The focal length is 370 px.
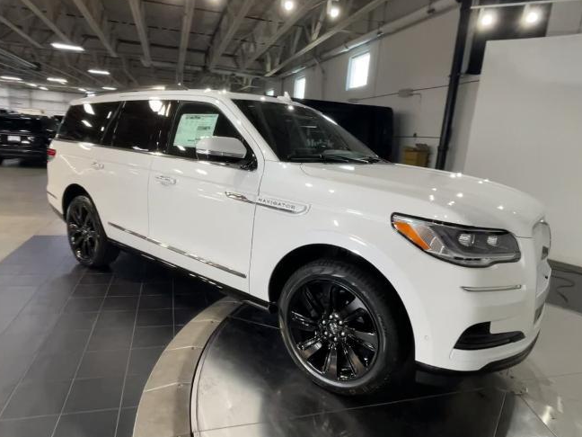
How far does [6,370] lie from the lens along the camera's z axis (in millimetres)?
2243

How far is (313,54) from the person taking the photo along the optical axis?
14036 millimetres

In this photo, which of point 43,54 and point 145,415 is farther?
point 43,54

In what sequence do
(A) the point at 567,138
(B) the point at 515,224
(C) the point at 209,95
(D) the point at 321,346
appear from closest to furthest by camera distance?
(B) the point at 515,224, (D) the point at 321,346, (C) the point at 209,95, (A) the point at 567,138

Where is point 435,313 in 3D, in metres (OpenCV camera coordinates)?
(0.65, 0.43, 1.73)

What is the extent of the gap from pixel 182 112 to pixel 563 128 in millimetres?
5218

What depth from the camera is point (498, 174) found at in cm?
605

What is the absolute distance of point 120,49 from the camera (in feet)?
54.6

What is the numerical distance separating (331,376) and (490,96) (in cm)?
554

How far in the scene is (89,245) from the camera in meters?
3.82

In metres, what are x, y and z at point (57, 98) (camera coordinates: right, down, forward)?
(-24.24, -12.42, 37.75)

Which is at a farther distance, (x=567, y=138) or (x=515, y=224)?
(x=567, y=138)

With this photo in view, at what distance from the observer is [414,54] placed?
29.1 ft

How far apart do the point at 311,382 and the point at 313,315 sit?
45 cm

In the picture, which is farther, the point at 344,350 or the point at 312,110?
the point at 312,110

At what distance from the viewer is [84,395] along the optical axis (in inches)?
82.1

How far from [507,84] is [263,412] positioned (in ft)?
19.5

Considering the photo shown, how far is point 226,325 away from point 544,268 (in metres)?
2.16

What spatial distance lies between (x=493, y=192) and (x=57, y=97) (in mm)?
45304

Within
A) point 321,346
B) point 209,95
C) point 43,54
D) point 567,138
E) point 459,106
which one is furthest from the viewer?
point 43,54

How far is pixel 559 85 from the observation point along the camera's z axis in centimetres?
531

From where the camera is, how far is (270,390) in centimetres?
222

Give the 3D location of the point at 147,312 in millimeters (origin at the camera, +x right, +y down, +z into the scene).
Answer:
(-1218, 793, 3099)
